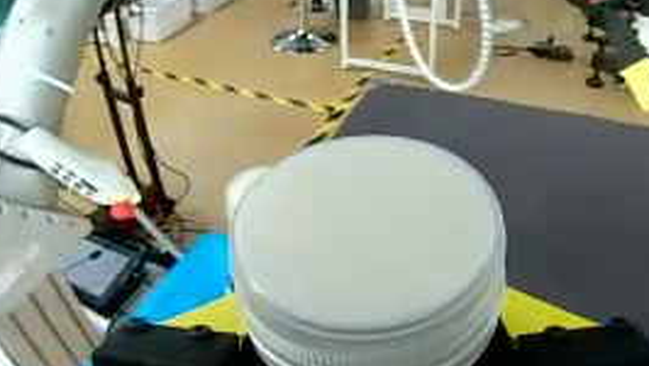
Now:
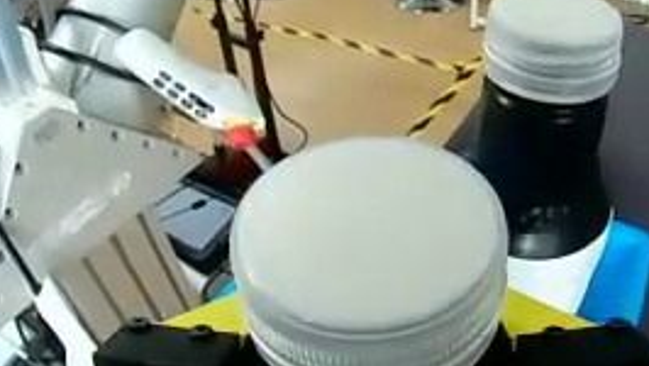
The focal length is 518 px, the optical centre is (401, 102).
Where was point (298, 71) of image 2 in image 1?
[179, 118]
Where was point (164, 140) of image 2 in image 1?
[63, 214]
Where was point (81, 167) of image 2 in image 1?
[3, 242]
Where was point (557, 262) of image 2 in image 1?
hidden
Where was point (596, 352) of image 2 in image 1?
on the gripper
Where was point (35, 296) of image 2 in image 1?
out of view
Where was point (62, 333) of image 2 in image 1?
out of view
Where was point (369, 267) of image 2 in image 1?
on the gripper
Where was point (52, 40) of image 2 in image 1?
out of view
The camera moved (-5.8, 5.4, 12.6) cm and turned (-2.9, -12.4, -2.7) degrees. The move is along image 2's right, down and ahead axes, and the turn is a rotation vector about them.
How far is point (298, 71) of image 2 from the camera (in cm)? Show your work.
In image 1: (179, 118)
Lens distortion: too large to triangulate
Estimated depth ≈ 213.9 cm
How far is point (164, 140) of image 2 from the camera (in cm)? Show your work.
In image 1: (63, 214)
Lens distortion: too large to triangulate
Estimated depth ≈ 46.5 cm
